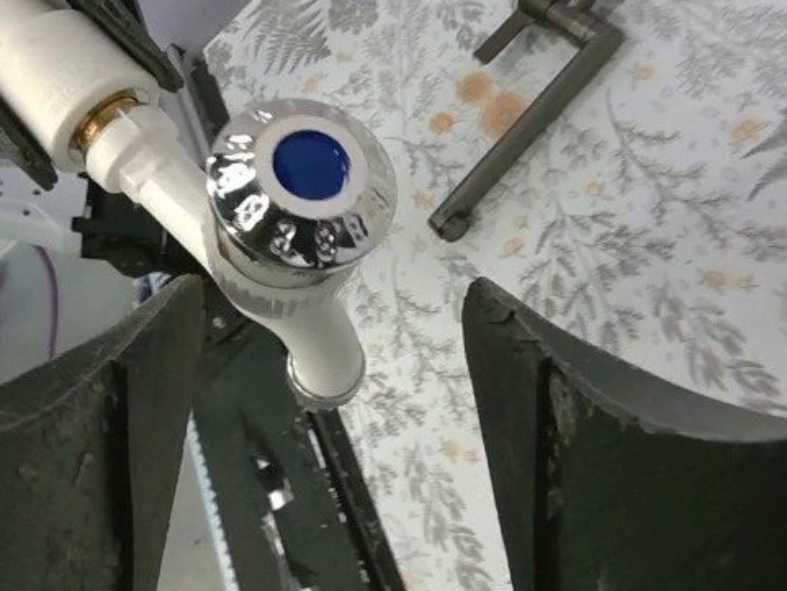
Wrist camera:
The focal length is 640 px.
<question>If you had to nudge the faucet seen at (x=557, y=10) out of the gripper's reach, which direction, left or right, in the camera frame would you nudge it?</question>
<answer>Right</answer>
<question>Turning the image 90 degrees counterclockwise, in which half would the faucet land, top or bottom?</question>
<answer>Top</answer>
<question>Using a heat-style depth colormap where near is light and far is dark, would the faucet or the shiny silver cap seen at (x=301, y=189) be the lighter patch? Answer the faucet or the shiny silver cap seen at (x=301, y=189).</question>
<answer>The shiny silver cap</answer>
